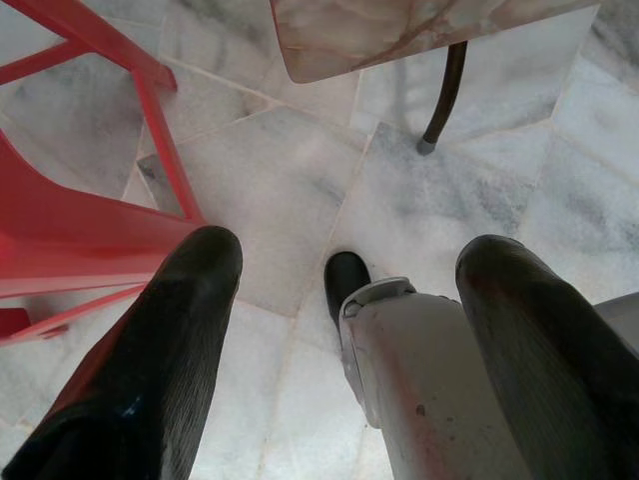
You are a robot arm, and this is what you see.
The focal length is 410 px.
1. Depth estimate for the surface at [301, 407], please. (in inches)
24.9 inches.
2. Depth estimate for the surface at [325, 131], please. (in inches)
25.0 inches.
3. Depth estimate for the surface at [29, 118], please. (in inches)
24.8 inches.
